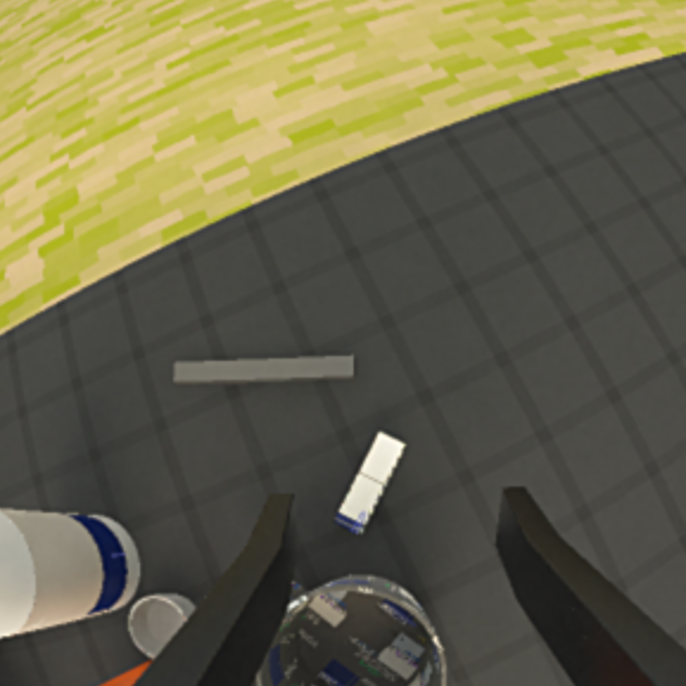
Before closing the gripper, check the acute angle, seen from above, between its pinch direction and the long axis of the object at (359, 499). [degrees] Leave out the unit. 62
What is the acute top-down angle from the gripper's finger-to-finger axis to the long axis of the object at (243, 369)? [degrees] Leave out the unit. 1
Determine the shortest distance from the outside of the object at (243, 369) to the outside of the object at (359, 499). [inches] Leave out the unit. 1.4
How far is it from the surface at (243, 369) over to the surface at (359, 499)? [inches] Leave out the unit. 3.9
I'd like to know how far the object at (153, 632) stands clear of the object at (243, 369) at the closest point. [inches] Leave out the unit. 4.8
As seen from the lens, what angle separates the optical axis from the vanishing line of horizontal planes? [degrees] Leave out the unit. 71
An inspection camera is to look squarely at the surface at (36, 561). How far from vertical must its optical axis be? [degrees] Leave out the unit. 90
